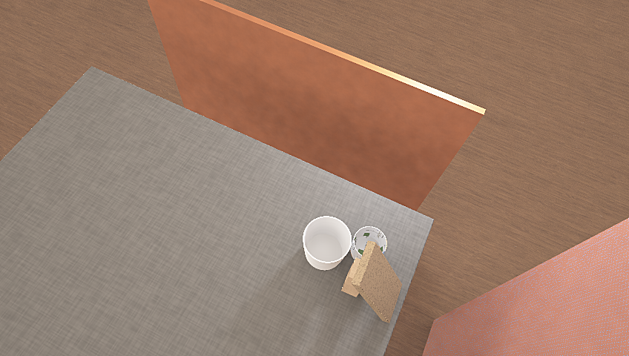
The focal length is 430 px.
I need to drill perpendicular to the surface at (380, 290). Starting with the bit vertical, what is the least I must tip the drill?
61 deg

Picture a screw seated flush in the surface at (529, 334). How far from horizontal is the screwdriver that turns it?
0 deg

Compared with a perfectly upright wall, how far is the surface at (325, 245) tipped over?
90 deg

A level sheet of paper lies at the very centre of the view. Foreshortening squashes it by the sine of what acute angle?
63 deg

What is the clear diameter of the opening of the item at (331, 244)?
107 mm

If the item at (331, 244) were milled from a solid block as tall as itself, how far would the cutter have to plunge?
92 mm

